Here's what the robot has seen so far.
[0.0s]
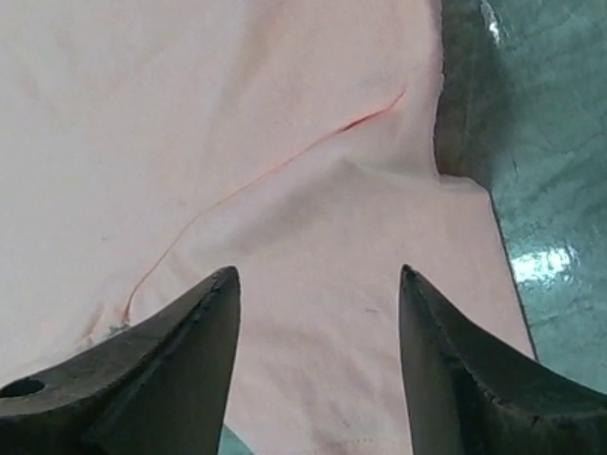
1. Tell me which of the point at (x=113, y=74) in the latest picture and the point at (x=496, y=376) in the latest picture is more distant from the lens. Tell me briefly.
The point at (x=113, y=74) in the latest picture.
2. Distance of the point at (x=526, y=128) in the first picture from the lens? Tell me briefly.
Around 17.8 cm.
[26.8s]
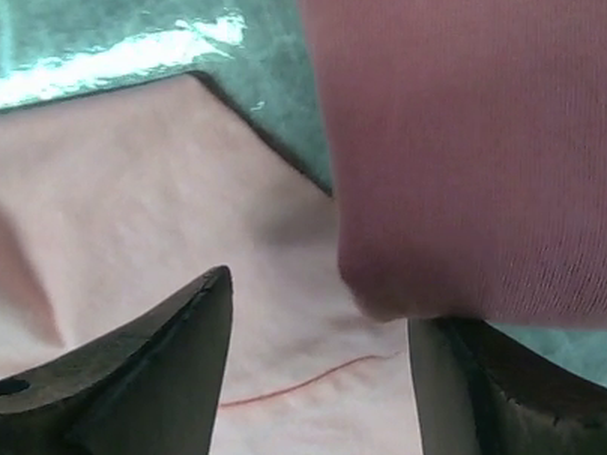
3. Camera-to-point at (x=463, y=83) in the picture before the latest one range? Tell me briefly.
18.5 cm from the camera.
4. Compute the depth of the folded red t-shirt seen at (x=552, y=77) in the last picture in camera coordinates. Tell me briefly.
It's about 10.4 cm away.
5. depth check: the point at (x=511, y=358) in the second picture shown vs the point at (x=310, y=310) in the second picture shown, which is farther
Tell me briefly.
That's the point at (x=310, y=310) in the second picture shown.
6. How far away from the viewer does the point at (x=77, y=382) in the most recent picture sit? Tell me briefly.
I'd say 8.1 cm.
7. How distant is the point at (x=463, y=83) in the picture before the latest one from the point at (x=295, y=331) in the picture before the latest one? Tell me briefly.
Estimated: 12.5 cm.
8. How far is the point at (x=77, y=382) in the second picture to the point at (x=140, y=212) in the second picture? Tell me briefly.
Around 9.1 cm.
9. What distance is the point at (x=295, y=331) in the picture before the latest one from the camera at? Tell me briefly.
It's 25.3 cm away.
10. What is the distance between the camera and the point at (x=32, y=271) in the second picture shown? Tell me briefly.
Depth: 17.6 cm.
